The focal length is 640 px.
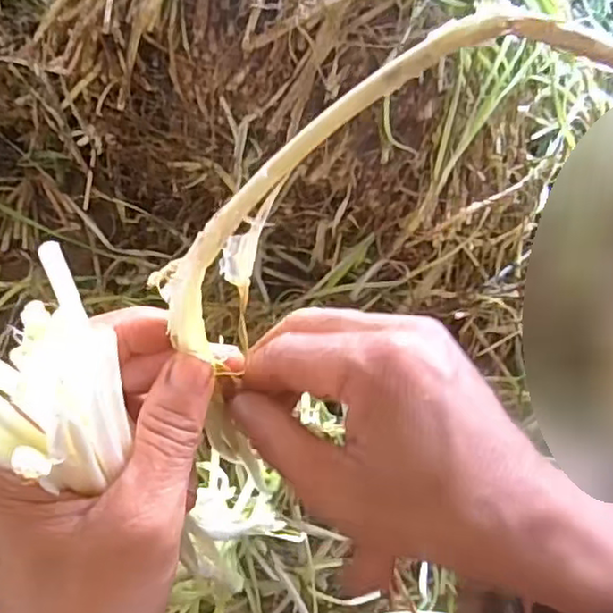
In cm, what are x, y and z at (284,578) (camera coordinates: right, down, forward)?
(-2.0, 24.9, 58.7)

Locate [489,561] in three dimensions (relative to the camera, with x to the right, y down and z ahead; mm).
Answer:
(55, 77, 195)

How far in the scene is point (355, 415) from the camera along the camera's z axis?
0.202m

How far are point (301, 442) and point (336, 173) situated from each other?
0.417 meters

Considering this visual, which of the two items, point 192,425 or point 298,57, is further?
point 298,57

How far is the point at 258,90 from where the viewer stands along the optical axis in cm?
55.0

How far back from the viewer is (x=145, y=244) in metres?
0.762

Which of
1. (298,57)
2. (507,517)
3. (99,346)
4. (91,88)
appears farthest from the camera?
(91,88)

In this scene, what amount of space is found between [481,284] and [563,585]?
496 mm

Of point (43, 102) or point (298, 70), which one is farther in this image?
point (43, 102)

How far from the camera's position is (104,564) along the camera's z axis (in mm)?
179

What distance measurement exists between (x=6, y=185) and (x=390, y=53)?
470 mm

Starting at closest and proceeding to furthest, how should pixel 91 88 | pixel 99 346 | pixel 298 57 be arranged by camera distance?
pixel 99 346 → pixel 298 57 → pixel 91 88

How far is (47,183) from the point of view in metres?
0.736

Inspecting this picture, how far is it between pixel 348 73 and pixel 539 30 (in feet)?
1.265

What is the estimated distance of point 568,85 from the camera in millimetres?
757

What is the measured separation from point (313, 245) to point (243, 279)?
44.3 cm

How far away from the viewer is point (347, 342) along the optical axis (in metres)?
0.208

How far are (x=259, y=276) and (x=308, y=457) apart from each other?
48.3cm

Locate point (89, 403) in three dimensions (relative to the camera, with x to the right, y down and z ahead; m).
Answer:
(-0.058, 0.026, 0.172)

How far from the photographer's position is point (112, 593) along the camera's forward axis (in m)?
0.180

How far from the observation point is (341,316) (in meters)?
0.232

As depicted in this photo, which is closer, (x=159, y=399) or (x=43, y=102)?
(x=159, y=399)
